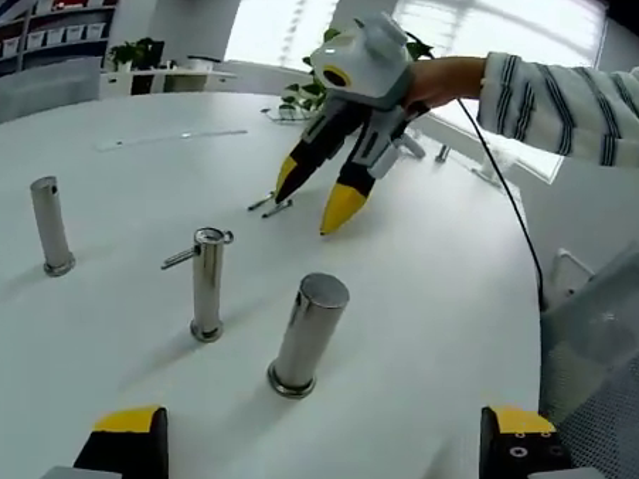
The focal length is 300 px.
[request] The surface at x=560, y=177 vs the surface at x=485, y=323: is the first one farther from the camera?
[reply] Yes.
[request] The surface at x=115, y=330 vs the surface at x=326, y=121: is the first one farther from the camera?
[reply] No.
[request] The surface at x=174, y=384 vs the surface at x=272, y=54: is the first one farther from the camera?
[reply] No.
